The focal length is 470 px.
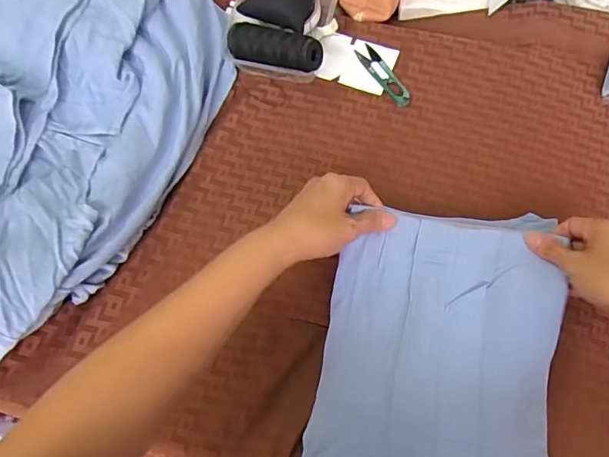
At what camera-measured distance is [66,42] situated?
563mm

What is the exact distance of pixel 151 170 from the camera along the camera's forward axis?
0.524 metres

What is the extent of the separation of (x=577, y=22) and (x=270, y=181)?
434mm

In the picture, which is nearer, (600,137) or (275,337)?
(275,337)

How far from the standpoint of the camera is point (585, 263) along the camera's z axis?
1.183 ft

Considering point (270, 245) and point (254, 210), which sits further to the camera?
point (254, 210)

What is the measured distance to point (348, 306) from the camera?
0.447m

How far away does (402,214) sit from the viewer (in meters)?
0.465

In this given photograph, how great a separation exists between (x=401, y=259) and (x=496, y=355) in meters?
0.127

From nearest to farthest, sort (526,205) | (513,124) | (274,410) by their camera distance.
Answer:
(274,410)
(526,205)
(513,124)

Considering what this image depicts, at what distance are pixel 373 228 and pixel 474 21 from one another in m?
0.360

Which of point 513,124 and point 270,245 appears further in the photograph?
point 513,124

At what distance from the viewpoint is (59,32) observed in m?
0.561

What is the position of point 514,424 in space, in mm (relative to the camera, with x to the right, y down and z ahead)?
(180, 168, 369)

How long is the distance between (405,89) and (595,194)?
0.255 metres

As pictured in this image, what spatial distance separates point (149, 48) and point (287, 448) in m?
0.446

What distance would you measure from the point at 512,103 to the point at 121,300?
1.610 feet

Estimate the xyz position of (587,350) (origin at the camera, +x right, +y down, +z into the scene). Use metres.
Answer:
(0.278, 0.118, 0.418)

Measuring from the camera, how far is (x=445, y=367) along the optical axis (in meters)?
0.388

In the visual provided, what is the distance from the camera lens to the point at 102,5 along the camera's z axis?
57.3 cm

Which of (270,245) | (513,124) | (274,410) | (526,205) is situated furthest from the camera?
(513,124)

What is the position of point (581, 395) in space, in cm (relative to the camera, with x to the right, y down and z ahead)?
(26.6, 16.0, 40.6)

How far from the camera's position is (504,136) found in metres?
0.541
